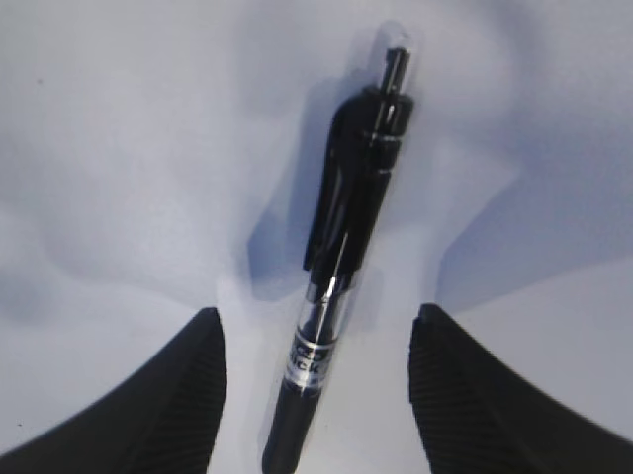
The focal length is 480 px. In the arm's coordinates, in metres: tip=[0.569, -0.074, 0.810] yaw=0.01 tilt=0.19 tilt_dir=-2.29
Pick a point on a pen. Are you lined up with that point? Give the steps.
Pen: at (342, 257)
Where the gripper would land: (315, 307)
Offset right in the image: about 0.006 m
Offset up in the image: about 0.016 m
Image right, in the arm's axes = (cos(yaw), sin(yaw)) = (cos(0.01), sin(0.01)) = (1.000, 0.010)
Image up, in the arm's axes = (-sin(yaw), cos(yaw)) = (-0.010, 1.000)
Move = offset right * image right + offset up * image up = 0.006 * (1.000, 0.010) + 0.016 * (-0.010, 1.000) = (0.006, 0.016) m
Goal = tip + move = (0.569, -0.074) + (0.006, 0.016) = (0.575, -0.058) m
Length of the move = sqrt(0.006^2 + 0.016^2) = 0.017 m
Lined up (within 0.02 m)? 0.017 < 0.02, so yes
